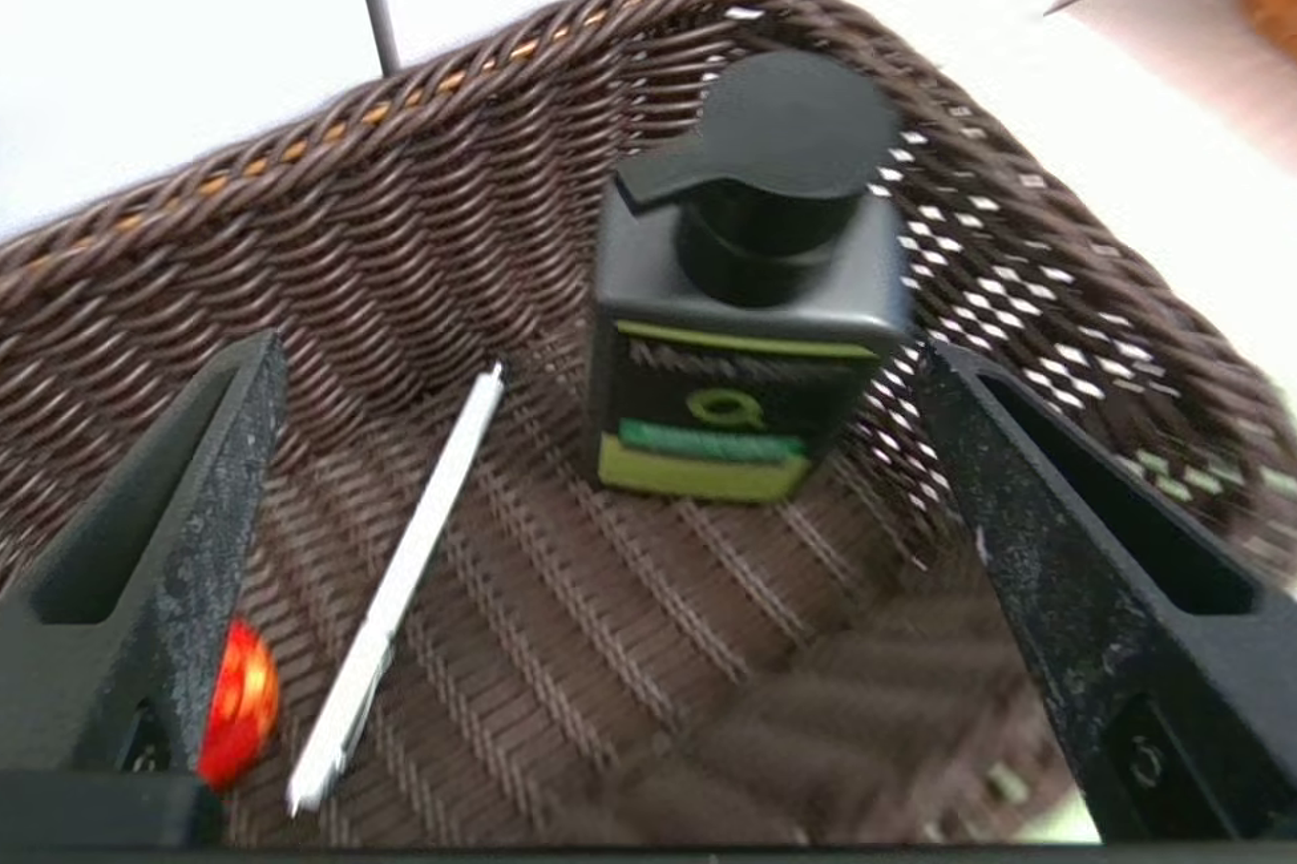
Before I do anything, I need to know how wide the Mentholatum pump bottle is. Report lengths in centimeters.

~5.8 cm

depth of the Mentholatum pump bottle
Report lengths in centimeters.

~16.2 cm

